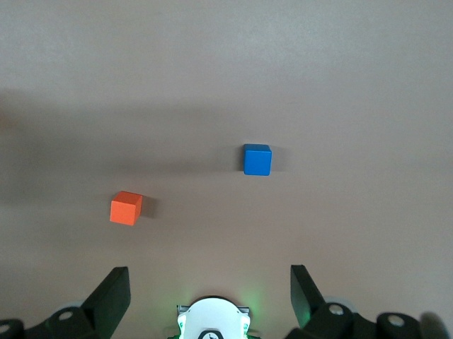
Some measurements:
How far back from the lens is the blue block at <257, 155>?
Roughly 51.1 cm.
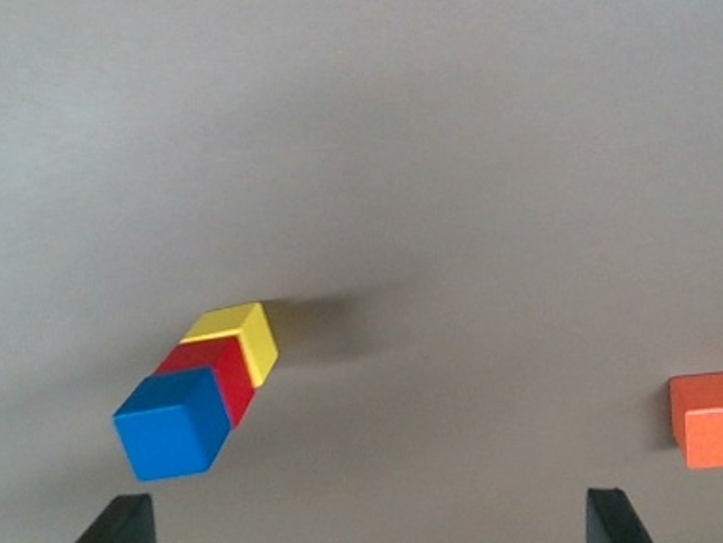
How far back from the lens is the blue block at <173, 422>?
Roughly 44.3 cm.
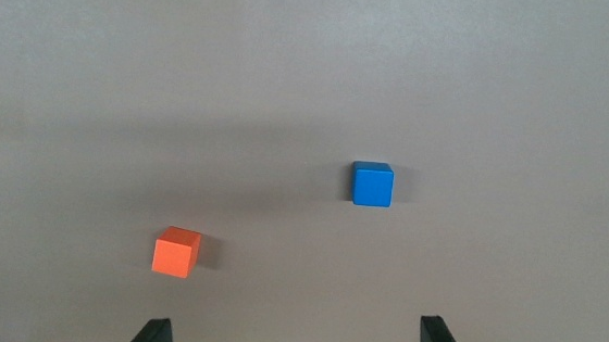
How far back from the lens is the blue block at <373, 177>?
Roughly 54.6 cm.
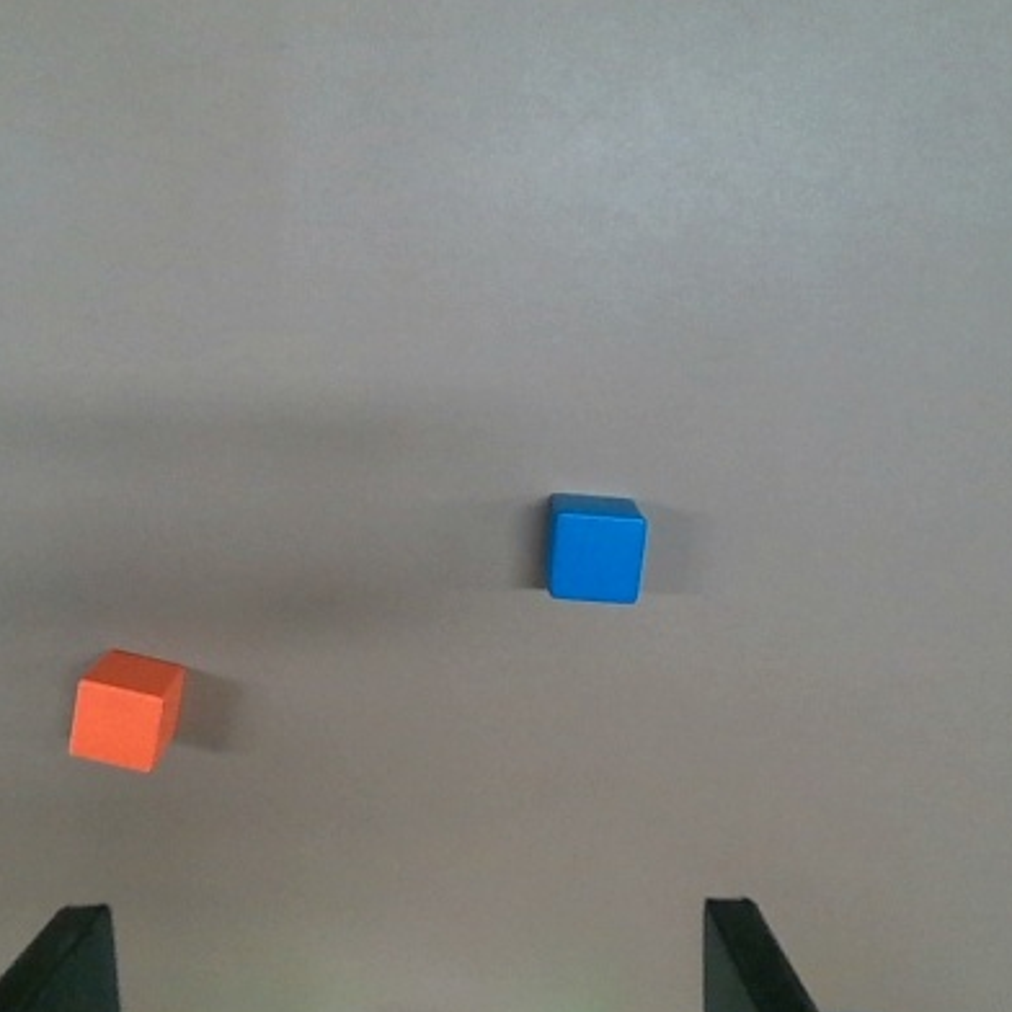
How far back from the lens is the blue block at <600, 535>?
Roughly 54.0 cm.
